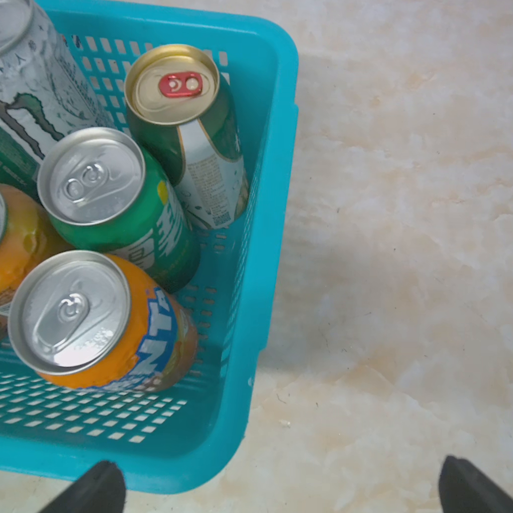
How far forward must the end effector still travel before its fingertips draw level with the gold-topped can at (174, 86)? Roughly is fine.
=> 15 cm.
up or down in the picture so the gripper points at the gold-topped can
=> Up.
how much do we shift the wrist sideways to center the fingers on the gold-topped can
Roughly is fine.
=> Left: 6 cm.
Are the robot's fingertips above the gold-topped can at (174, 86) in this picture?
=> No.
